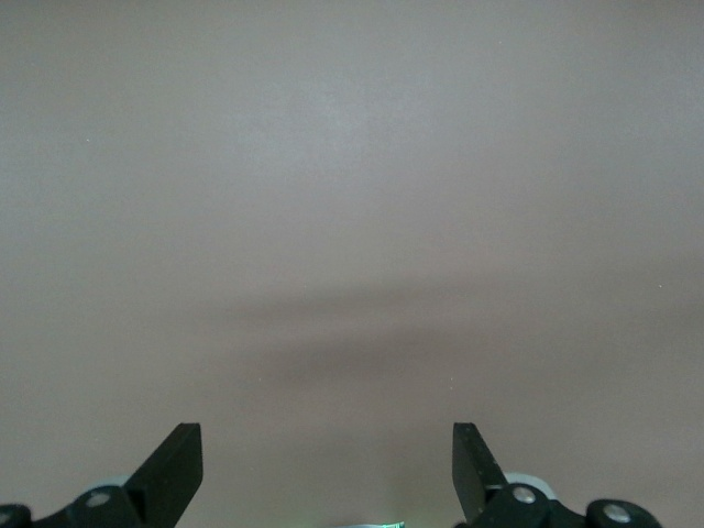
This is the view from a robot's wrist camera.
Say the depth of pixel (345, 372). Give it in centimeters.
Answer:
about 64.2 cm
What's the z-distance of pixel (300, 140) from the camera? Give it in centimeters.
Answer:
about 57.8 cm
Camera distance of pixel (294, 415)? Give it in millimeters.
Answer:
about 653 mm
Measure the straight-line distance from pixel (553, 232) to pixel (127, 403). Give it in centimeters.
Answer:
about 68.3 cm
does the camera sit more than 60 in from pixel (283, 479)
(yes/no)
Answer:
no
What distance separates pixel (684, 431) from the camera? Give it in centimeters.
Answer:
about 67.0 cm
